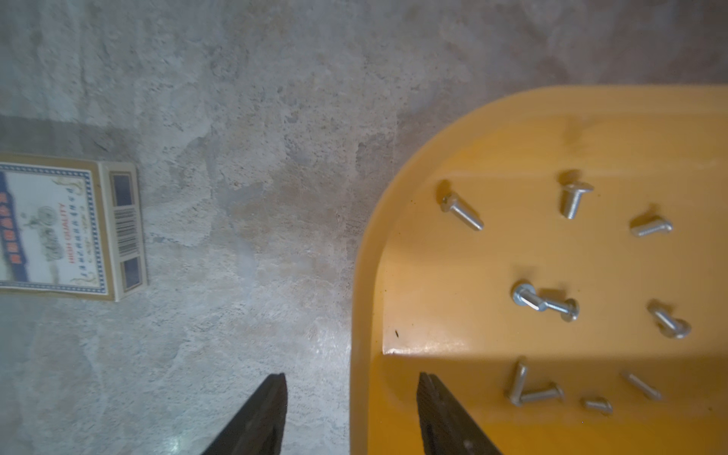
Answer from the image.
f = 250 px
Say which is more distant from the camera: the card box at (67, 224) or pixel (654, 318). pixel (654, 318)
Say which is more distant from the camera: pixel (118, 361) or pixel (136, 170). pixel (118, 361)
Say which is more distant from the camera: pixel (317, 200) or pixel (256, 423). pixel (317, 200)
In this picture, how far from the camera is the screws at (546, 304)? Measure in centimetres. 13.4 centimeters
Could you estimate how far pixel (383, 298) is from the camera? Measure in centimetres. 13.4 centimeters
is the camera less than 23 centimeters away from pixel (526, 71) yes
